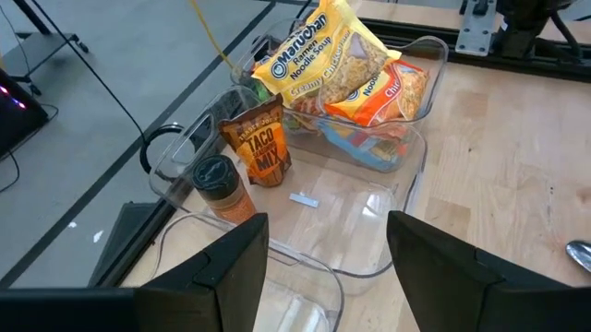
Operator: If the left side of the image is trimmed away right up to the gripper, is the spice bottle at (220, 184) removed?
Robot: yes
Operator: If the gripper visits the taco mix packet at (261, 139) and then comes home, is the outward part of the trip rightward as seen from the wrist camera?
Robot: no
